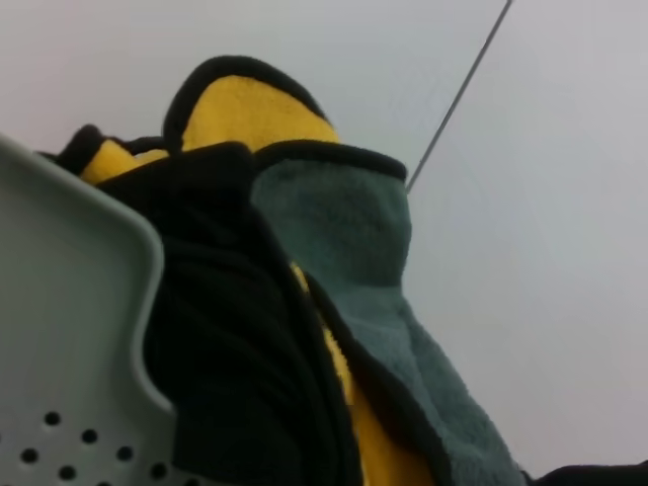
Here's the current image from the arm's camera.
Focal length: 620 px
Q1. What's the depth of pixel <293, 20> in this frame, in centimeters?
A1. about 51.1cm

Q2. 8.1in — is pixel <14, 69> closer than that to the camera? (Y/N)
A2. N

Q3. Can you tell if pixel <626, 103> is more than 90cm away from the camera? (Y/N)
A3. N

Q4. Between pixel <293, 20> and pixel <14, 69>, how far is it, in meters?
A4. about 0.215m

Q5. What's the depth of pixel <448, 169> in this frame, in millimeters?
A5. about 543mm

